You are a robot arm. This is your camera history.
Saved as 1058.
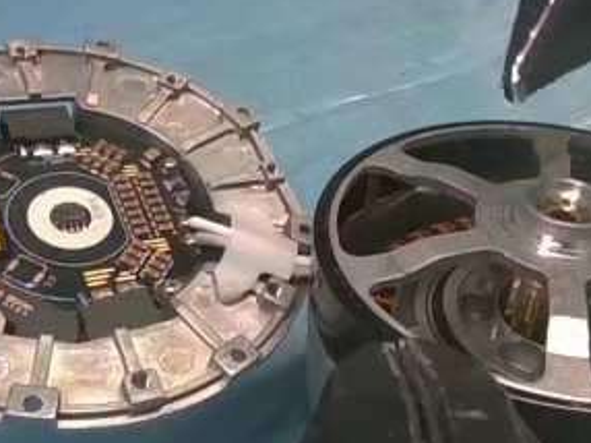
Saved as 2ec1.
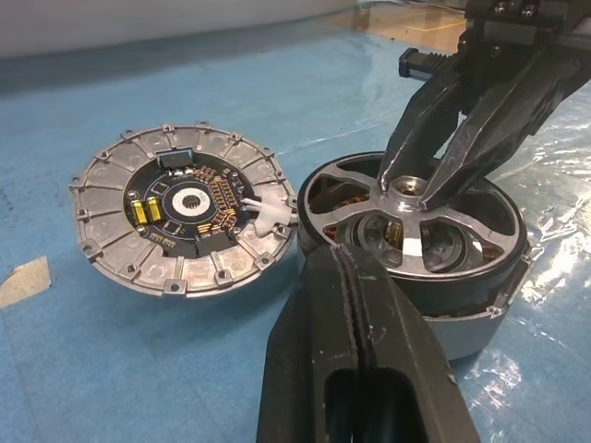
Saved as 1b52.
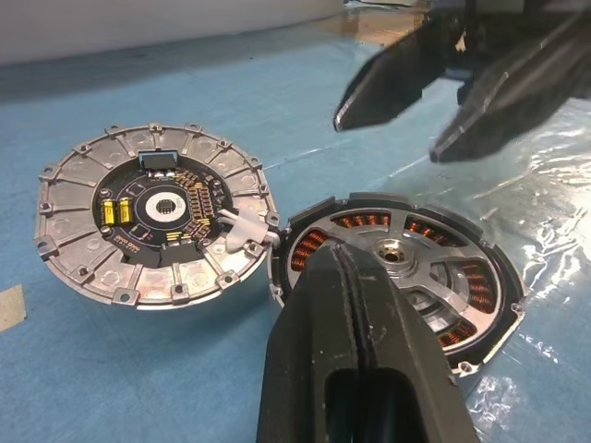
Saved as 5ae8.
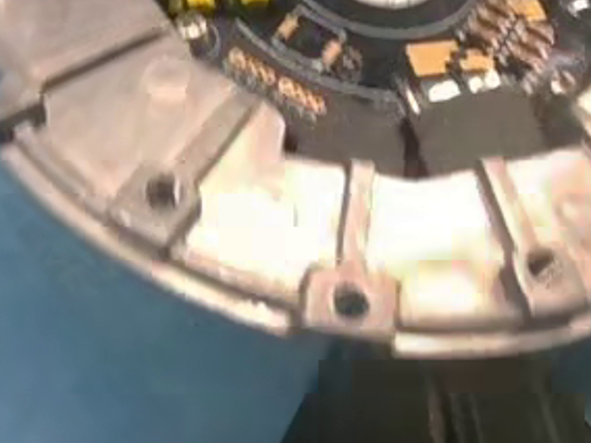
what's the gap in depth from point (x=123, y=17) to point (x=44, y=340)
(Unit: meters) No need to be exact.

0.03

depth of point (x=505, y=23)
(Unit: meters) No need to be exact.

0.09

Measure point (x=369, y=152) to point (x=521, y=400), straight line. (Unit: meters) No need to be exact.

0.03

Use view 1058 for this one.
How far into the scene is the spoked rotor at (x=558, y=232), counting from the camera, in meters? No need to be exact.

0.14

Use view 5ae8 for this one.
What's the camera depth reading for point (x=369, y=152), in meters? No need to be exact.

0.08

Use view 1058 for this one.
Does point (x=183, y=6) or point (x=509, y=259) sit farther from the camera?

point (x=183, y=6)

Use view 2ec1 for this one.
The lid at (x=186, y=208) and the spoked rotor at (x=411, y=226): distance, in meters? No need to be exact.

0.09

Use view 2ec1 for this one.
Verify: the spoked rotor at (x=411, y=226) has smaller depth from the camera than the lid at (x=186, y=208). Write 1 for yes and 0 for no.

1

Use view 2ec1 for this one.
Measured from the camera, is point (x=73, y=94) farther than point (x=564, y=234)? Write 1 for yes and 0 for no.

1

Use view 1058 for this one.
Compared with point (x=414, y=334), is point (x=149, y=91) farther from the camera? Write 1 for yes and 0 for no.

1

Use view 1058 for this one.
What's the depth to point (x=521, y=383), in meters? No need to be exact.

0.11

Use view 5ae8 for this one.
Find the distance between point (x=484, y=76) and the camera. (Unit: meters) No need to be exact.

0.09

